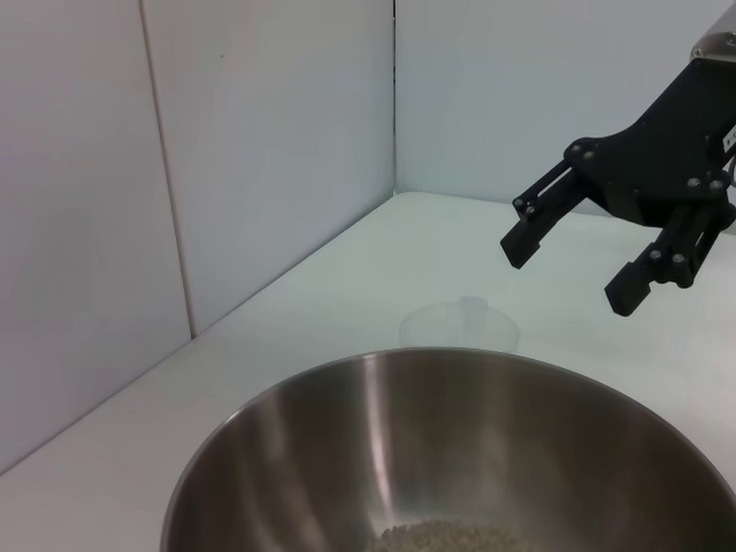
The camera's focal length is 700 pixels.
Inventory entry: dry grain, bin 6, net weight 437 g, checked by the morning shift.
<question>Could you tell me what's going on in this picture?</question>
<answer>A black two-fingered gripper hovers over a white surface with pale panels behind it, near a shiny metal bowl holding some small tan grains and a clear round object.</answer>
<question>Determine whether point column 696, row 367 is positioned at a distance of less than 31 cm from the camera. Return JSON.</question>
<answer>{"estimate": false}</answer>
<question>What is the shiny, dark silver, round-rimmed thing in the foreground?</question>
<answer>A metal bowl</answer>
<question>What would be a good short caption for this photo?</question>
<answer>Robot gripper near a metal bowl</answer>
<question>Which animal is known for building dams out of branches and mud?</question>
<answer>The beaver</answer>
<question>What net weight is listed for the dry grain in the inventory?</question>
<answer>437 g</answer>
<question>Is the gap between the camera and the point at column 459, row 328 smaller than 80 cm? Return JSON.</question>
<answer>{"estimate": true}</answer>
